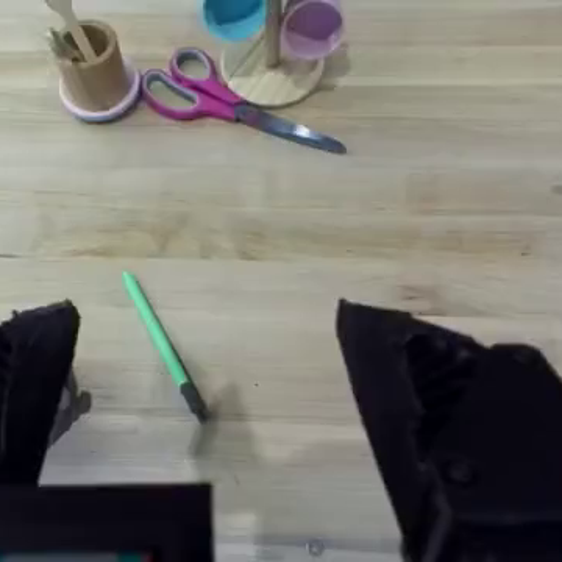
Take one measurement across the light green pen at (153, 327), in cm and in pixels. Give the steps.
Real size ≈ 14.5 cm
Opposite edges: (123, 272), (205, 421)
Size in pixels = √((205 − 123)² + (421 − 272)²) = 170 px
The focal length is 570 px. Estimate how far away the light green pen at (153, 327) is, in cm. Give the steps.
Depth = focal length × real size / size in pixels = 570 × 14.5 / 170 = 48.6 cm
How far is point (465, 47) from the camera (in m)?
0.548
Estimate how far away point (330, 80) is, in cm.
55.0
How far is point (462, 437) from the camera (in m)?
0.114
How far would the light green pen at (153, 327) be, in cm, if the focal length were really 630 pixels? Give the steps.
Depth = focal length × real size / size in pixels = 630 × 14.5 / 170 = 53.7 cm
